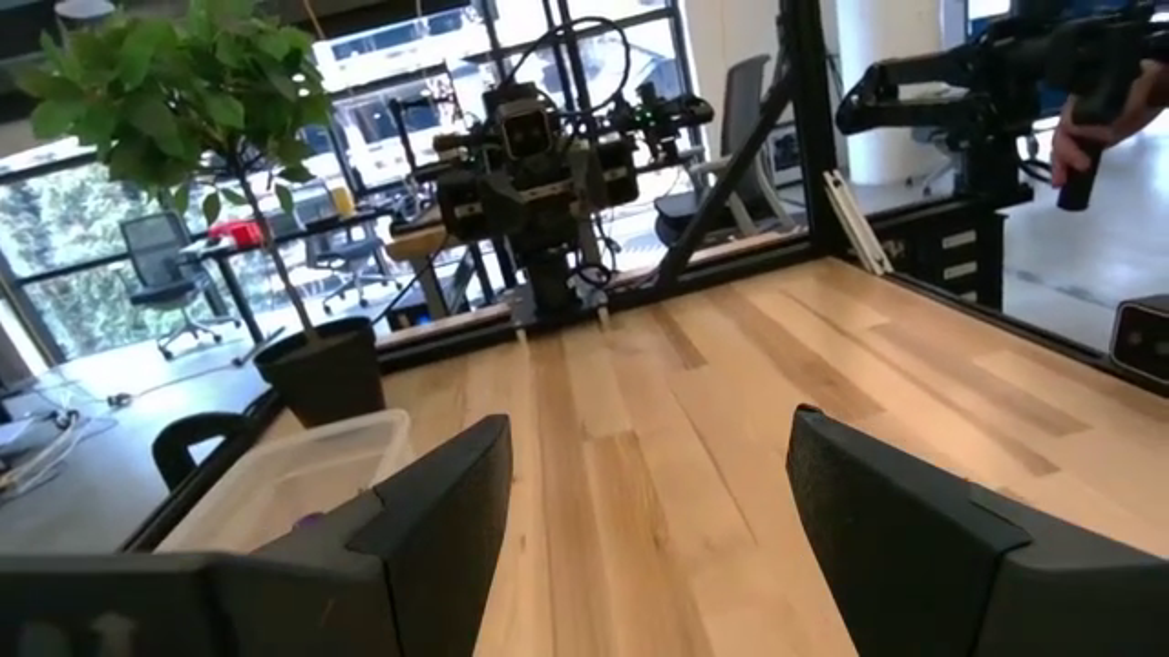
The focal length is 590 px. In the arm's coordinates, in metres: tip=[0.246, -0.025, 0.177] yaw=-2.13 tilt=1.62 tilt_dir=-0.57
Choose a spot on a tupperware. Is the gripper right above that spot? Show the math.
Tupperware: pixel (300, 484)
Spot straight below the gripper: below the picture
Gap right in the picture ≈ -0.251 m
Gap up in the picture ≈ 0.270 m
Picture right, in the arm's axes = (cos(yaw), sin(yaw)) = (cos(-2.13), sin(-2.13)) = (-0.531, -0.848)
Picture up, in the arm's axes = (-sin(yaw), cos(yaw)) = (0.848, -0.531)
Move = gap right * picture right + gap up * picture up = -0.251 * (-0.531, -0.848) + 0.270 * (0.848, -0.531) = (0.362, 0.069) m
Target = tip + move = (0.246, -0.025) + (0.362, 0.069) = (0.608, 0.044) m
Length of the move = sqrt(0.362^2 + 0.069^2) = 0.369 m
Lined up (within 0.02 m)? 0.369 >= 0.02, so no
